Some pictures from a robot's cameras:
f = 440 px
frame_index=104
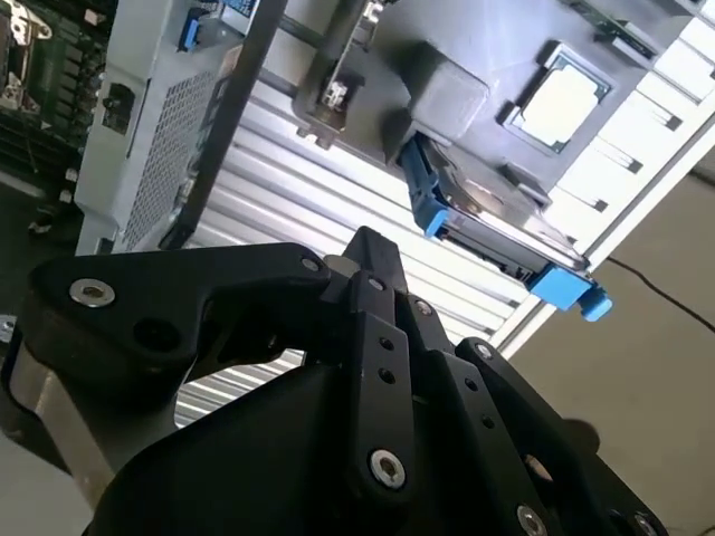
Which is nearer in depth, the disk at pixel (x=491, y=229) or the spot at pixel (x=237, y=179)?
The disk at pixel (x=491, y=229).
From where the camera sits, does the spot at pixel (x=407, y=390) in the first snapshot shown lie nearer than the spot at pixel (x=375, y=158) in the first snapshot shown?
Yes.
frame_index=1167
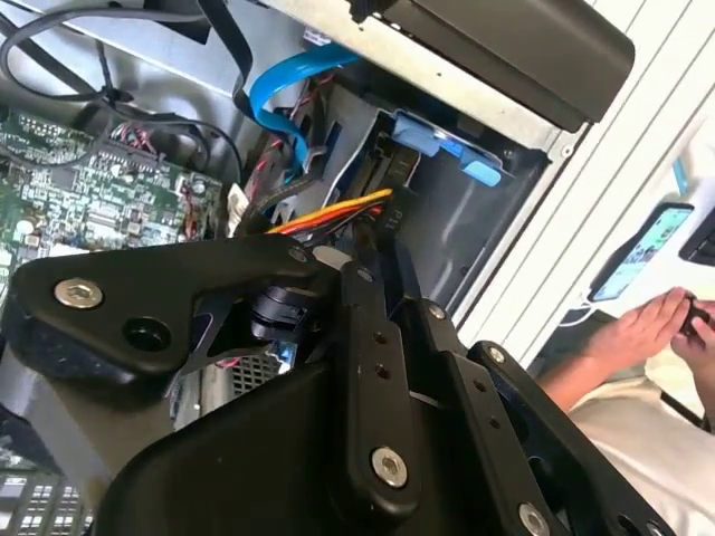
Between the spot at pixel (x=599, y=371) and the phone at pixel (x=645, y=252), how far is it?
24.9 cm.
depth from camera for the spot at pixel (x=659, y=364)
87.6 cm.
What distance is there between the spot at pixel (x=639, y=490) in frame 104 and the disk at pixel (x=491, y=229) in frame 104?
236.2 cm.
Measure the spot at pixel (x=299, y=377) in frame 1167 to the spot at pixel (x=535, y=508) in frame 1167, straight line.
4.4 cm.
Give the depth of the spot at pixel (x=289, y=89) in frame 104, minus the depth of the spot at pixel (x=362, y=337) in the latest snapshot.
24.4 cm.
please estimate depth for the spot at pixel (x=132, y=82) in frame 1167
25.5 cm.
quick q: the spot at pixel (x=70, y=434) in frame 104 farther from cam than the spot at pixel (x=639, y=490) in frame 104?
No.
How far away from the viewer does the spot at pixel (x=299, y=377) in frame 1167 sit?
8.3 cm.
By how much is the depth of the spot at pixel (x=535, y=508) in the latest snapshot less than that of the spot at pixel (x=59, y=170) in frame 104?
27.7 cm.
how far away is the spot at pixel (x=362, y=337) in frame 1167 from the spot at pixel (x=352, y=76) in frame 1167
12.1 cm.
